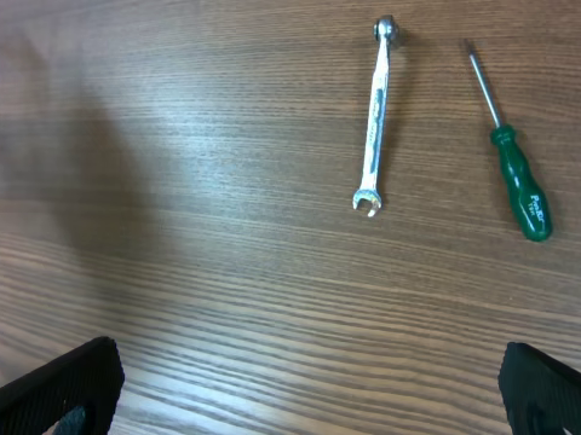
1. With y measured downward from the top of the image, whose center has the lower y number, the wrench seen at x=387, y=30 or the green screwdriver seen at x=529, y=207?
The wrench
2. If you rotated the image a half turn, which side of the wrench seen at x=387, y=30 would the green screwdriver seen at x=529, y=207 be on, left or right?
Left
3. If this image loads line by line from the top down, which of the wrench seen at x=387, y=30 or the green screwdriver seen at x=529, y=207 appears on screen first?
The wrench
4. If a printed copy of the photo were rotated by 180 degrees once, where would the green screwdriver seen at x=529, y=207 be, right or left?
Left
